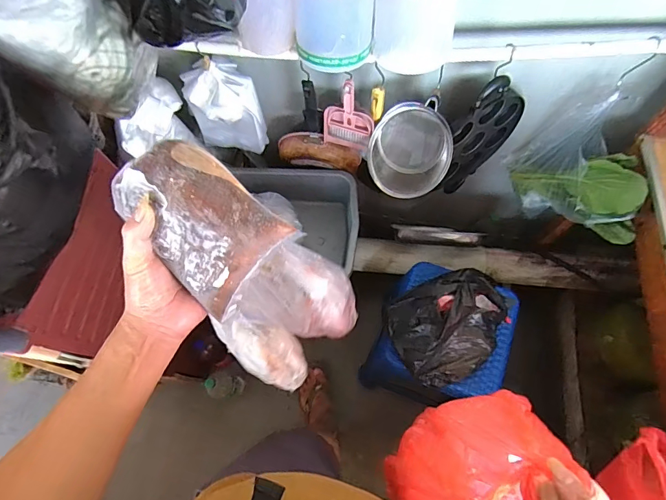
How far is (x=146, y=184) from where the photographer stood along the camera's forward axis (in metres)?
0.35

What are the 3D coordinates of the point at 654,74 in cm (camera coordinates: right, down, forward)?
(69.3, -37.8, 87.5)

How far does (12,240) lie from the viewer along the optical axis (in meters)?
0.42

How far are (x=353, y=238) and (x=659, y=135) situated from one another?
70.6 centimetres

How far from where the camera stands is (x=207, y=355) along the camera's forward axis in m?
1.30

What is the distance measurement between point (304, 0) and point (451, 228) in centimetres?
105.8

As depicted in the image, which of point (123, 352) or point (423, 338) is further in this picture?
point (423, 338)

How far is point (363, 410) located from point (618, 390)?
0.79 meters

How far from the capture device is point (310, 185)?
3.698 feet

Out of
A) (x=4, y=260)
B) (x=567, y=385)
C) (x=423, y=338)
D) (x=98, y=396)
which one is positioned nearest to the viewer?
(x=98, y=396)

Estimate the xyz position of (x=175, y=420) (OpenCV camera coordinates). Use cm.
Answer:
(-55.0, 59.3, 141.0)

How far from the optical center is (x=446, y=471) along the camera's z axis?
1.547 feet

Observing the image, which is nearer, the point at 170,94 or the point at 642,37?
the point at 642,37

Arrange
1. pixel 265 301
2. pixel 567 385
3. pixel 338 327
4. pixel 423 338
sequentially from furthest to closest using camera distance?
pixel 567 385 → pixel 423 338 → pixel 338 327 → pixel 265 301

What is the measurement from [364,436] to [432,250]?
67.6 centimetres

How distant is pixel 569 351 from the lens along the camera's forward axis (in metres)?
1.41

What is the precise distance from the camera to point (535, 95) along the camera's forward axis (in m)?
0.97

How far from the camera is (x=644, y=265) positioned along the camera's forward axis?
854 millimetres

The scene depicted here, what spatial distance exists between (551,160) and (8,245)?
110.4 centimetres

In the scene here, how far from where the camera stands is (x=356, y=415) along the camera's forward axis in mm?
1425

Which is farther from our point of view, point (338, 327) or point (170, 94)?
point (170, 94)

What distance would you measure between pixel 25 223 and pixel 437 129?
0.79 metres

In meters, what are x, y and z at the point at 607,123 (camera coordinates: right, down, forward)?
(0.673, -0.310, 0.994)
